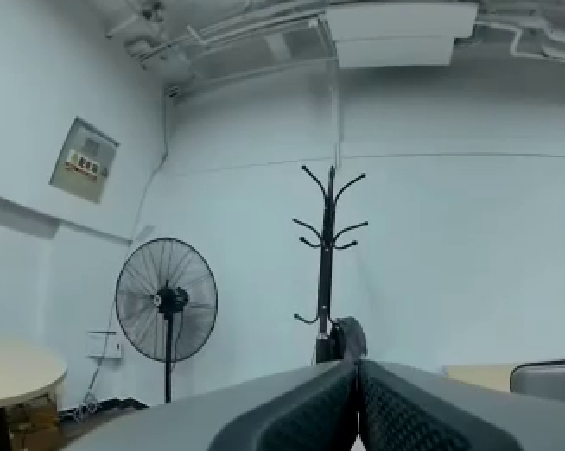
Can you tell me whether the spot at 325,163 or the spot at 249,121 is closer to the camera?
Closer: the spot at 325,163
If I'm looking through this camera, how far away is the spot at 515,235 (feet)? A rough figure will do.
4ft or so.
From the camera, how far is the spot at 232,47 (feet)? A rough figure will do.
Its depth is about 8ft.
